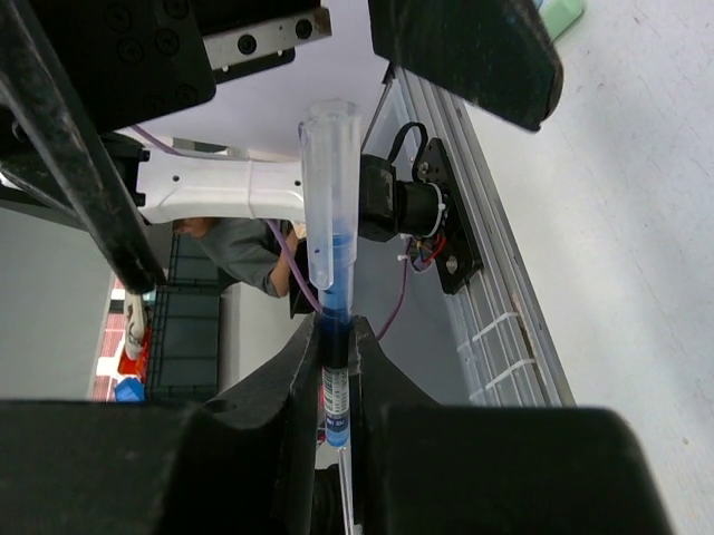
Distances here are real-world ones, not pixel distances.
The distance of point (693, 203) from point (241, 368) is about 7 feet.
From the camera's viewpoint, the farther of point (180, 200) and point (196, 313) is point (196, 313).
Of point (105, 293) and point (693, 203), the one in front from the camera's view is point (693, 203).
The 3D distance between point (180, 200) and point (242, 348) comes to 6 feet.
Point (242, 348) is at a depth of 8 feet.
